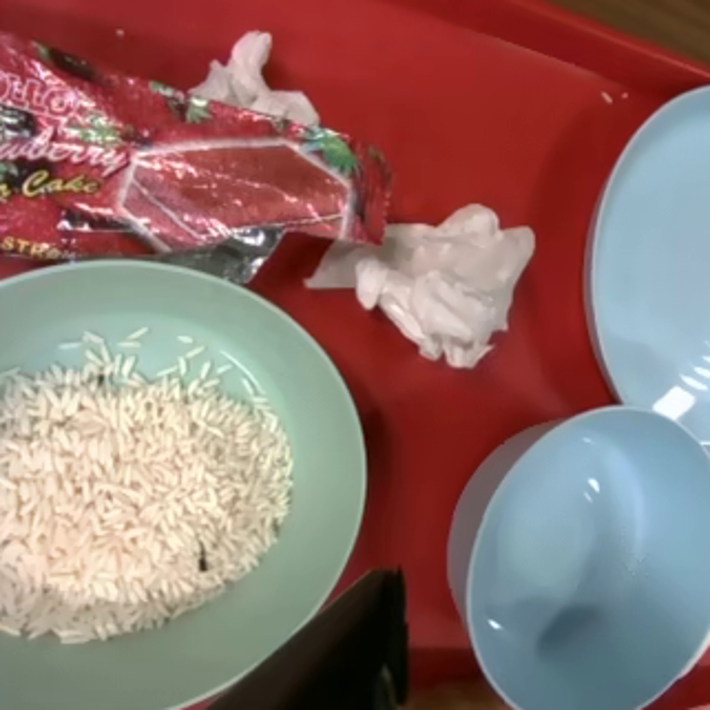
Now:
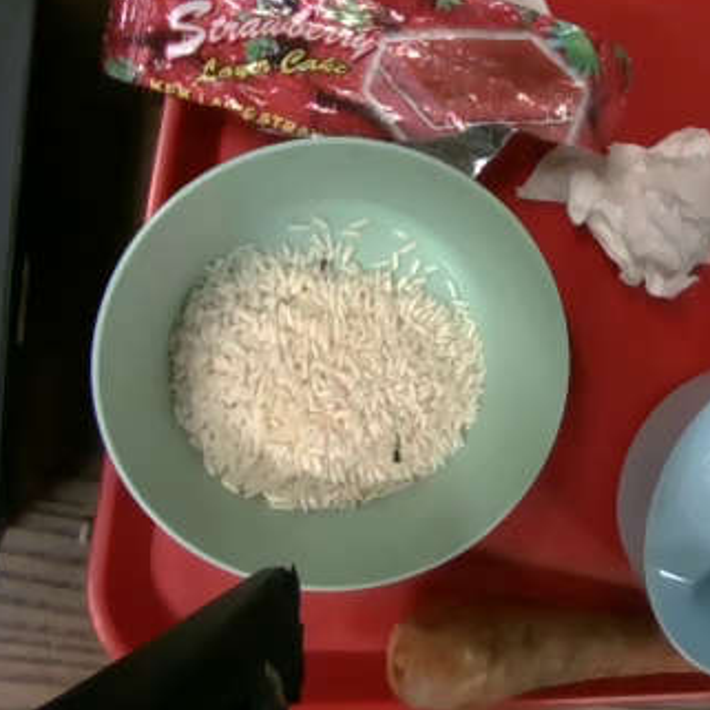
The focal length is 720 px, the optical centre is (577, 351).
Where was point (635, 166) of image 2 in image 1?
[419, 248]
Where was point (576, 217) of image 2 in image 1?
[366, 302]
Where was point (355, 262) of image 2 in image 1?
[137, 373]
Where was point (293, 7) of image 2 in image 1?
[31, 129]
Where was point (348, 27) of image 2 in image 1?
[96, 145]
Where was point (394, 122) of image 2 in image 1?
[154, 235]
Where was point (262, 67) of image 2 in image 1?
[0, 192]
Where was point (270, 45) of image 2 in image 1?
[8, 169]
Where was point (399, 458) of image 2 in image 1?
[205, 567]
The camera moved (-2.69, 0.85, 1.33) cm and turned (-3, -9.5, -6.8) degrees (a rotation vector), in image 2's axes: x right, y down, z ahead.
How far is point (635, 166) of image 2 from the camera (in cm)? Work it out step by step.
In image 1: (419, 248)
Lens distortion: small
Corrected for the turn = (419, 248) rotated by (3, 9.5, 6.8) degrees = (555, 201)
Disparity in x = 555 − 635 = -80 px
Pixels from centre = 555 − 577 = -22 px
Depth = (focal length × move right − pixels from centre × move ahead) / disparity = (720 × (-2.69) − (-22) × 1.33) / (-80) = (-1936.8 − (-29.26)) / (-80) = -1907.54 / (-80) = 23.8 cm
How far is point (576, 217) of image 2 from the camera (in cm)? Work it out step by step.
In image 1: (366, 302)
Lens distortion: small
Corrected for the turn = (366, 302) rotated by (3, 9.5, 6.8) degrees = (499, 249)
Disparity in x = 499 − 576 = -77 px
Pixels from centre = 499 − 577 = -78 px
Depth = (focal length × move right − pixels from centre × move ahead) / disparity = (720 × (-2.69) − (-78) × 1.33) / (-77) = (-1936.8 − (-103.74)) / (-77) = -1833.06 / (-77) = 23.8 cm
